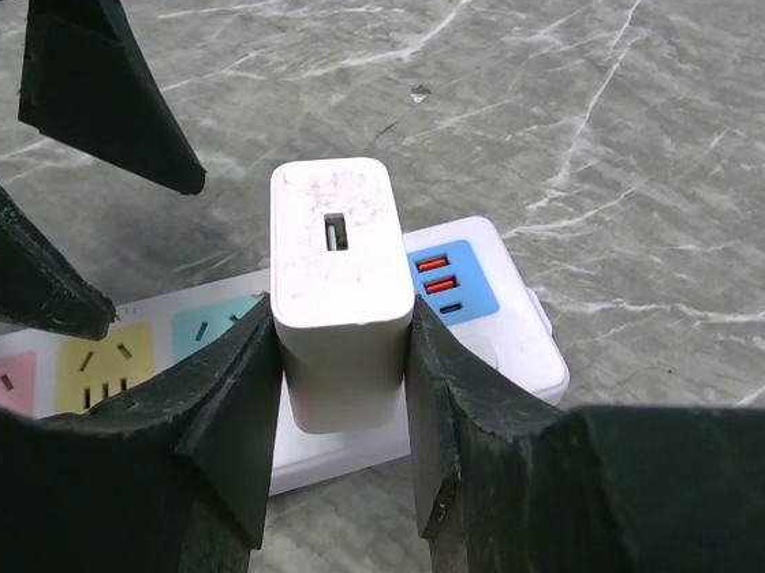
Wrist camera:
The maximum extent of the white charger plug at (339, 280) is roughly 7.7 centimetres.
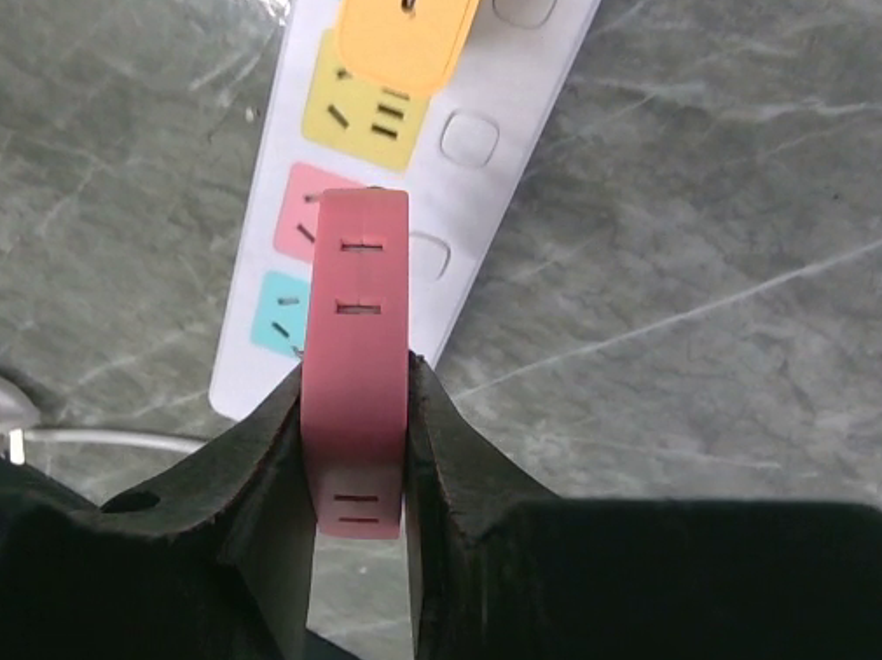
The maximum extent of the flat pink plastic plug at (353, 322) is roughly 6.4 centimetres.
